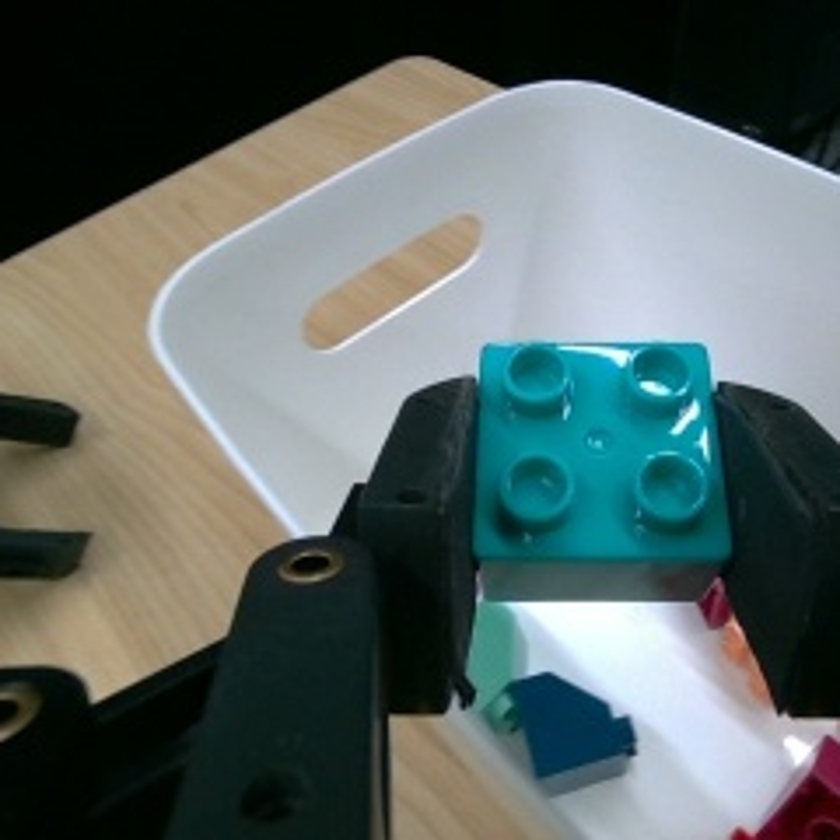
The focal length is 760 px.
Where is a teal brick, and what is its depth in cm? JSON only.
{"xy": [600, 481], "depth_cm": 9.8}
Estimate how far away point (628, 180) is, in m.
0.286
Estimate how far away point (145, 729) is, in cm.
6.4
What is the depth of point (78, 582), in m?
0.331
